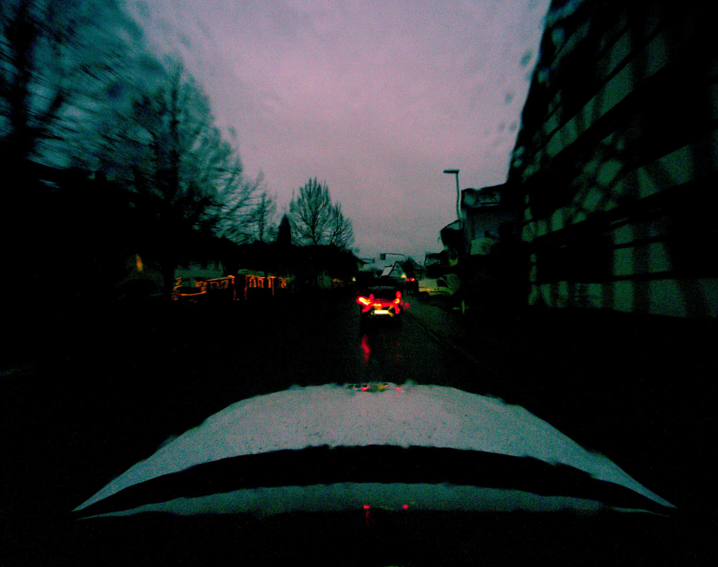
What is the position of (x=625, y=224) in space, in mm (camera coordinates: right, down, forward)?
(5839, -1269, 5988)

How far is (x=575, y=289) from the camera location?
7.61m

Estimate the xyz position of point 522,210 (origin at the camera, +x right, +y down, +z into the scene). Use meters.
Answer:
(6.34, -2.82, 10.75)

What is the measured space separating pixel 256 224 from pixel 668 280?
51.5 feet

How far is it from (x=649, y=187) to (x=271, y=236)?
15.4 meters

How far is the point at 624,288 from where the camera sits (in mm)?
5996

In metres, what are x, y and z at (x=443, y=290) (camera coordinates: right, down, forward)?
(7.25, 0.74, 24.58)

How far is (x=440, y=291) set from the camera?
2463cm

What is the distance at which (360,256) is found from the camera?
166 feet

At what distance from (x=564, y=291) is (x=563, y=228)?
6.20 feet

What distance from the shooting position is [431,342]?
7056 millimetres

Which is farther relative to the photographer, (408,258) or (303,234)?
(408,258)

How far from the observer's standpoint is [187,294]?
15.9 m

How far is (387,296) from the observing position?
10.2 metres

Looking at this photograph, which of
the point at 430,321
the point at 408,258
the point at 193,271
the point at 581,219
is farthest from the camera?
the point at 408,258

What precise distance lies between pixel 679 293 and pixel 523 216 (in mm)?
6418

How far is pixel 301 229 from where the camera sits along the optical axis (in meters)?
25.8

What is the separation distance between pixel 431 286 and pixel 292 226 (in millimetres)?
13647

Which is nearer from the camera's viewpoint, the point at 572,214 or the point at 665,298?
the point at 665,298

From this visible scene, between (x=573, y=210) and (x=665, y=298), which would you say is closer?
(x=665, y=298)

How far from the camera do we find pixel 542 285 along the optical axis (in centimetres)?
949

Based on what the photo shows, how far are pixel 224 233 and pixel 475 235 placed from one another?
16.2m

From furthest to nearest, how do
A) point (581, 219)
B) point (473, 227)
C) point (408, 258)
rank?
point (408, 258)
point (473, 227)
point (581, 219)
